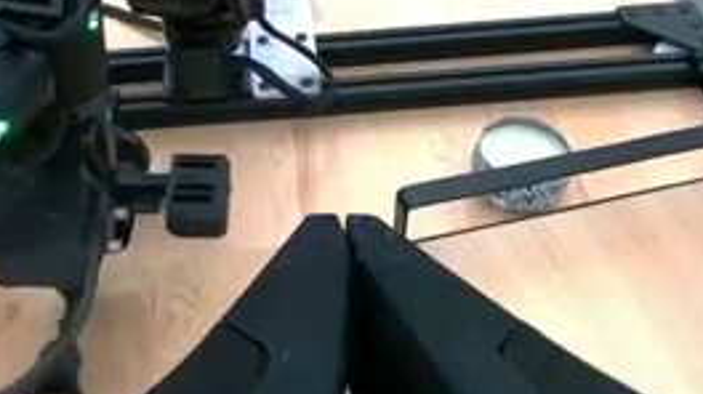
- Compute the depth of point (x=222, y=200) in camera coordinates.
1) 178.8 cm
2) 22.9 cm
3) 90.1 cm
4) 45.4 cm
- 4
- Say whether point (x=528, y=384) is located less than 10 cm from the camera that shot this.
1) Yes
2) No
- 1
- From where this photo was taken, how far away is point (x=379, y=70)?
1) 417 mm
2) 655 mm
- 2
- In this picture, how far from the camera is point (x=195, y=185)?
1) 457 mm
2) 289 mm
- 1
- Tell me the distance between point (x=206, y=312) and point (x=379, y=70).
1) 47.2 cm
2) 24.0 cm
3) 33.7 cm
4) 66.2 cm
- 2
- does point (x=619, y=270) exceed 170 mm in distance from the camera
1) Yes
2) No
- 1
